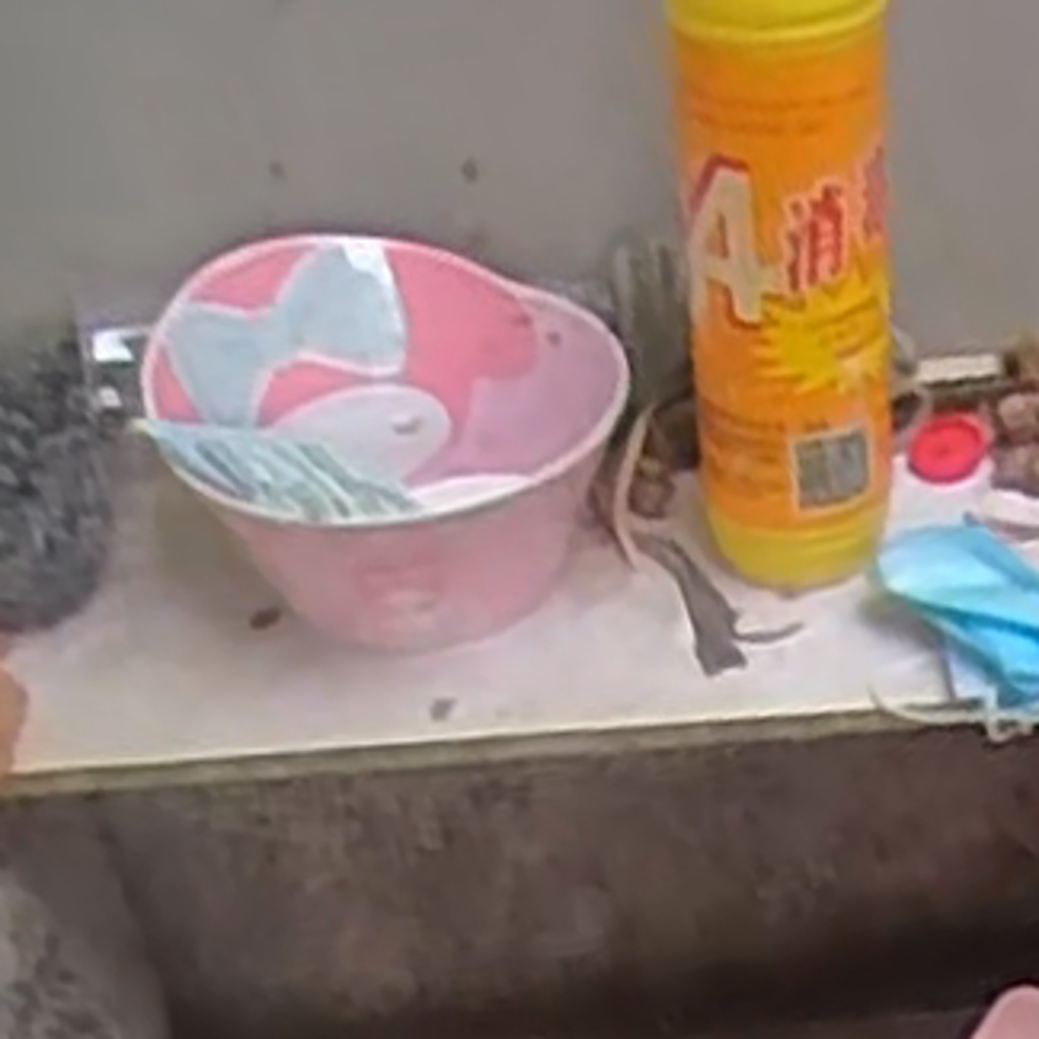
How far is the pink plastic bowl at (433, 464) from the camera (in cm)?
68.3
